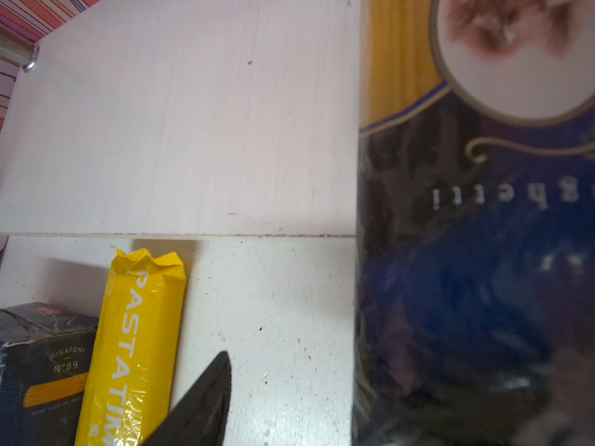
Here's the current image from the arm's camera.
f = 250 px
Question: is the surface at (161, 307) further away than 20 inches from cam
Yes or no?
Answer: no

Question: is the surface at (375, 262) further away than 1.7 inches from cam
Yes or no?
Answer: yes

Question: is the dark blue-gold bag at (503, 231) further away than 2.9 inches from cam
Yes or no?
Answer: no

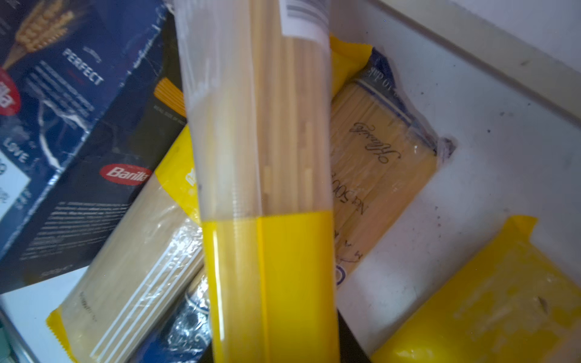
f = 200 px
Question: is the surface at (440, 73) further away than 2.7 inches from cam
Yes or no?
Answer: yes

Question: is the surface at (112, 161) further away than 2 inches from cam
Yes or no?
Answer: yes

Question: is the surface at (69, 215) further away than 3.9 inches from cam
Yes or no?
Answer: yes

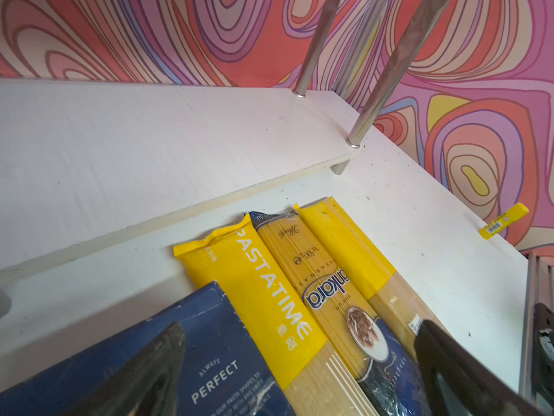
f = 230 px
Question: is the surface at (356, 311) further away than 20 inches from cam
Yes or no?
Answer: no

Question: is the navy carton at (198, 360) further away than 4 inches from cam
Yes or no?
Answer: yes

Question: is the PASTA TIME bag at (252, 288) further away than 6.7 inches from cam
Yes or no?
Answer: yes

